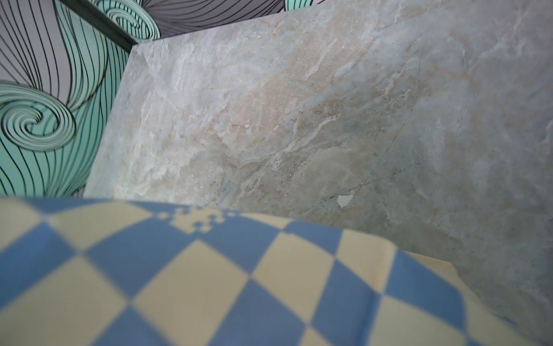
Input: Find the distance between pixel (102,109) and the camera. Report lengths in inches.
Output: 19.7
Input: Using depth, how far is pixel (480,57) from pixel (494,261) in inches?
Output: 8.6
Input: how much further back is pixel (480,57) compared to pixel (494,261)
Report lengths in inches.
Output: 1.8
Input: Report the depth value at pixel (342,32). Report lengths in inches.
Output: 12.1
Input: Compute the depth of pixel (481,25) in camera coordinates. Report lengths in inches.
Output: 9.5
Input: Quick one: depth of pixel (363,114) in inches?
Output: 10.4
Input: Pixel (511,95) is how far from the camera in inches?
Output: 8.5
